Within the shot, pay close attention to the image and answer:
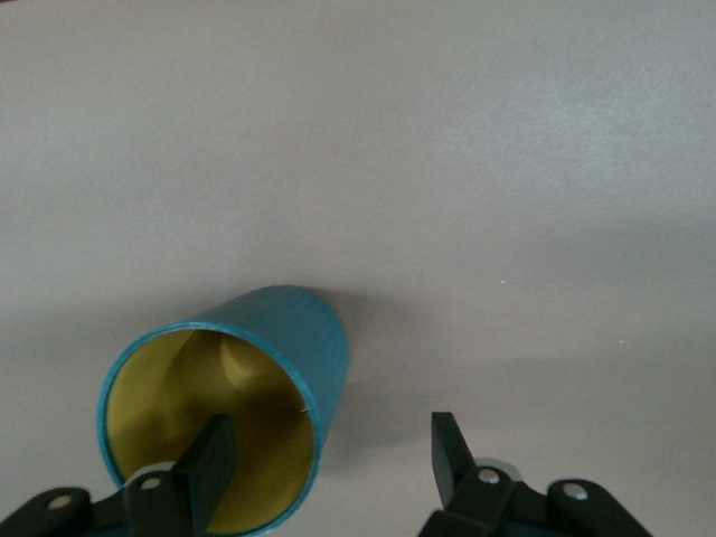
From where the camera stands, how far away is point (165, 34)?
224mm

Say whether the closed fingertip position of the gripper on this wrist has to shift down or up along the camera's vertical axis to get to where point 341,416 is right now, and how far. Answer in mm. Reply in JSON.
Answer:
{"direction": "down", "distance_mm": 21}

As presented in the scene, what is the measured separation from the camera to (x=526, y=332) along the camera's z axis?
8.84 inches

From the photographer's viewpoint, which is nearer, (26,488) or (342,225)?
(342,225)

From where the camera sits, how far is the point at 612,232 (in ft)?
0.704

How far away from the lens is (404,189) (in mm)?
222

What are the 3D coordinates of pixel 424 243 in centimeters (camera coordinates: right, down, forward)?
(3.3, -1.4, 22.4)

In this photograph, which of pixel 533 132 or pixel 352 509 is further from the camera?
pixel 352 509

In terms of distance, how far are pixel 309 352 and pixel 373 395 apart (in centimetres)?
8.3

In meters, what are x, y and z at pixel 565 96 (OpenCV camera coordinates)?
(0.100, -0.085, 0.209)

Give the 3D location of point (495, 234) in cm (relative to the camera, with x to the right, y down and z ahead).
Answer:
(6.8, -1.8, 22.0)

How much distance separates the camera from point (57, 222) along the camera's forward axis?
241 millimetres

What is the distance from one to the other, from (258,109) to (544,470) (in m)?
0.245

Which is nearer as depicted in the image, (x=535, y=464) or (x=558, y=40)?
(x=558, y=40)

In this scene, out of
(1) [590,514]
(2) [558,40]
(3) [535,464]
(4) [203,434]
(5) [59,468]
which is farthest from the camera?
(5) [59,468]

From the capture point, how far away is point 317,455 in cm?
14.9

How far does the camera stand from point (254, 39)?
0.220m

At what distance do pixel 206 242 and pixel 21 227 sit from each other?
109mm

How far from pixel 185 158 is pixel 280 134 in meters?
0.054

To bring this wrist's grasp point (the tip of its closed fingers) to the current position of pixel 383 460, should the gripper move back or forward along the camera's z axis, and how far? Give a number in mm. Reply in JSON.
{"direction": "forward", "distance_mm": 76}

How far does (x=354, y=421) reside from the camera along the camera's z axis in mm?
239

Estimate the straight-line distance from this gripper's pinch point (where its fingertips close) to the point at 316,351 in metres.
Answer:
0.030

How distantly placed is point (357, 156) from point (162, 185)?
10.7cm

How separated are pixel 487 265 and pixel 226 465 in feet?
0.495

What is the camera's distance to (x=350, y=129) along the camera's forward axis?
0.221m

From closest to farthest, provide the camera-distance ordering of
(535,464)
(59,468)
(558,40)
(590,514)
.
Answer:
(590,514)
(558,40)
(535,464)
(59,468)

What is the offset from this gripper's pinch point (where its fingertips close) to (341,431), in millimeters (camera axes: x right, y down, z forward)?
(0, 30, 77)
